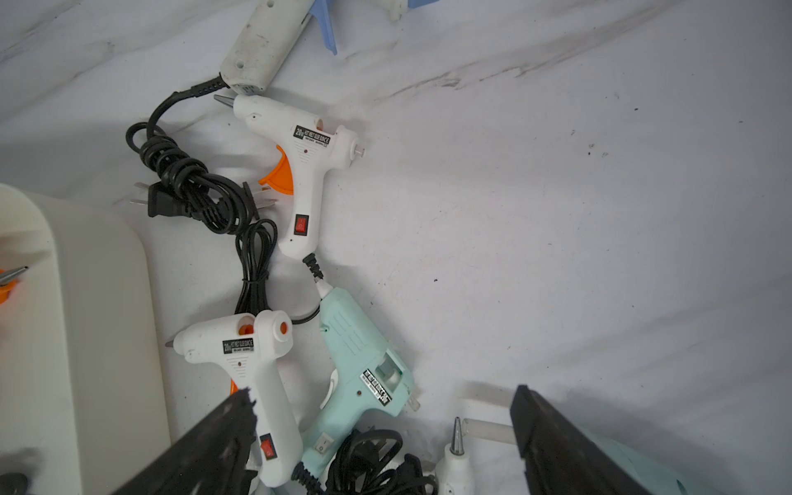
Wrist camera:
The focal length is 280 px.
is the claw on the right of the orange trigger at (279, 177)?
Yes
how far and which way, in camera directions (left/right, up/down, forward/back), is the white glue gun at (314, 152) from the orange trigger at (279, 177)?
3.2 cm to the right / 1.7 cm up / 0.9 cm back
